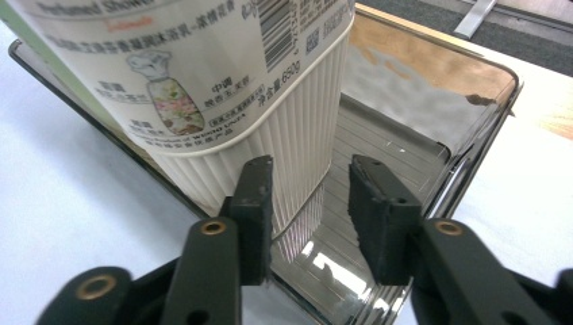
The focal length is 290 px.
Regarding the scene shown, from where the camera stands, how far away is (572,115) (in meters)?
0.24

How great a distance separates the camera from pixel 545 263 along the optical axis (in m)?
0.17

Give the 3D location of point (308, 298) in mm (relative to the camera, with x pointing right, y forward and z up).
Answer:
(13, 170, -79)

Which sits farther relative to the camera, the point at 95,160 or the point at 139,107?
the point at 95,160

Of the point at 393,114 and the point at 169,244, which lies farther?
the point at 393,114

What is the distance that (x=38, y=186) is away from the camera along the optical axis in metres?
0.22

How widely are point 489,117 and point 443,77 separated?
0.04m

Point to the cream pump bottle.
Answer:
(223,88)

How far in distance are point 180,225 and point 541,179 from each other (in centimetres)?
24.6

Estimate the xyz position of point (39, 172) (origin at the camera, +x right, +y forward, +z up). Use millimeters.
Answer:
(-192, 228, -8)

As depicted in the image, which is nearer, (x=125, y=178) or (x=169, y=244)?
(x=169, y=244)

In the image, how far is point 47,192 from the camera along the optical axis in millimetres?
218

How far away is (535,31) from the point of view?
1.16 metres

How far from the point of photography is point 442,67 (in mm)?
172

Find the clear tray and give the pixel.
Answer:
(465,136)

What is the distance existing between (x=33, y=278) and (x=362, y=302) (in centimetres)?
20.8

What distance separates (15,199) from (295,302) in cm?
21.9

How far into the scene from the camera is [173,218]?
20.1cm

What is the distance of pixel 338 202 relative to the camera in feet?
0.65
